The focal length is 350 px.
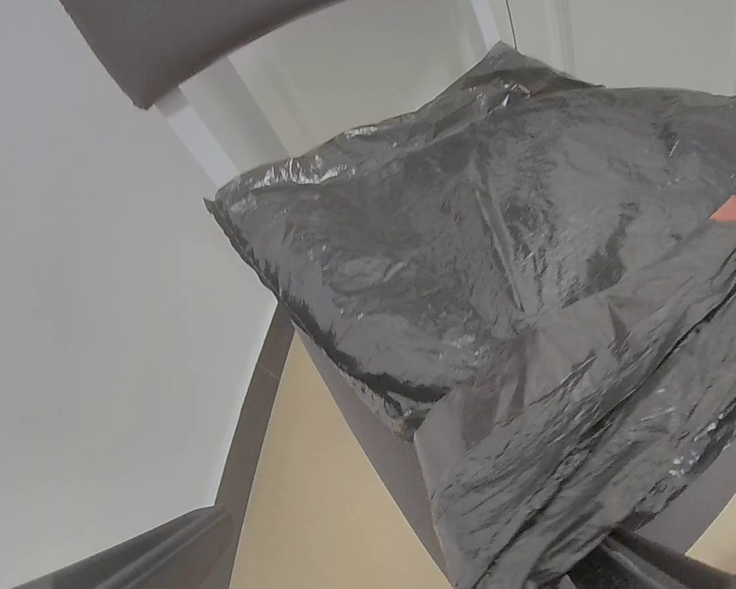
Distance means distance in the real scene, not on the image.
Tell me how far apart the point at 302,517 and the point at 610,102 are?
79.5cm

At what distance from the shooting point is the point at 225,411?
2.212 feet

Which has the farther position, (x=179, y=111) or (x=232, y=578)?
(x=232, y=578)

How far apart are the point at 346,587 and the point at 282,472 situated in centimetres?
27.8

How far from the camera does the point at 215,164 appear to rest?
300 millimetres

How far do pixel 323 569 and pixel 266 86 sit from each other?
0.82 m

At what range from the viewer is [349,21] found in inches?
16.54

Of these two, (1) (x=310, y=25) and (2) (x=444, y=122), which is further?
(1) (x=310, y=25)

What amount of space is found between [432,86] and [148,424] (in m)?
0.69

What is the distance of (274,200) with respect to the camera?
27.8 cm

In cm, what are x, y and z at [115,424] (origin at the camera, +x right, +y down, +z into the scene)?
(-39.4, 18.7, 44.7)

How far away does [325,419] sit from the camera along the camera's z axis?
71.8cm

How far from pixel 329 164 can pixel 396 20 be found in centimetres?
28.4

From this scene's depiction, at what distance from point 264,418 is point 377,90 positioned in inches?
27.80

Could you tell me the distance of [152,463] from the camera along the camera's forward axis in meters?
0.49

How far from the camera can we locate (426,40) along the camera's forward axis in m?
0.42

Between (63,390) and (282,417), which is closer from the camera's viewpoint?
(63,390)

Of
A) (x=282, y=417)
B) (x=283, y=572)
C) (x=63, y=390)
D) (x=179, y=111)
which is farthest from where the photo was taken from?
(x=282, y=417)

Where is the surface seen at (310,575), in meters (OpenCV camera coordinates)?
(-0.112, 0.509, 0.513)

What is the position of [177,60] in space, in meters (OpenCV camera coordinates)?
(-0.144, -0.182, 0.225)

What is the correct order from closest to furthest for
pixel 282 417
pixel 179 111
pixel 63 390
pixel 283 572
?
pixel 179 111 → pixel 63 390 → pixel 283 572 → pixel 282 417

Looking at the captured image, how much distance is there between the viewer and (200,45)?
0.743ft

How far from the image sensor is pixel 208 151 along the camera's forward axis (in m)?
0.29
